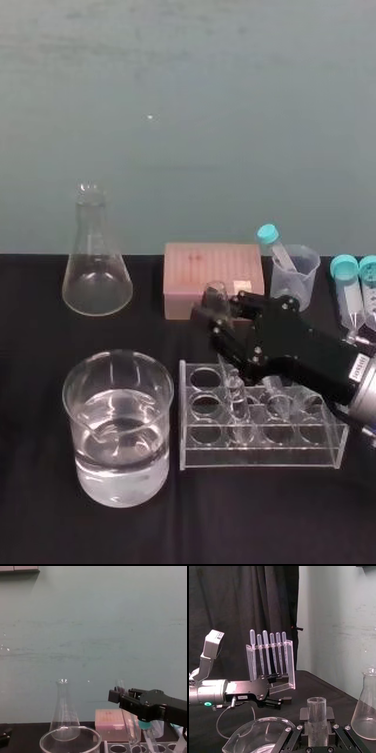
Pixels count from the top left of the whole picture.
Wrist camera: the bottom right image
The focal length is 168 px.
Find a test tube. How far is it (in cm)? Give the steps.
Pixel: (316, 718)
Opposite edges: (307, 722), (327, 721)
Size in the image = sqrt((327 - 307)^2 + (722 - 721)^2) = 20 px
Physical size ≈ 1.7 cm
Distance = focal length * physical size / size in the image = 168 * 1.7 / 20 = 14.3 cm
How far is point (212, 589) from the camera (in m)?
1.036
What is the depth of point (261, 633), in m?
1.019
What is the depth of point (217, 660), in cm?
113.9
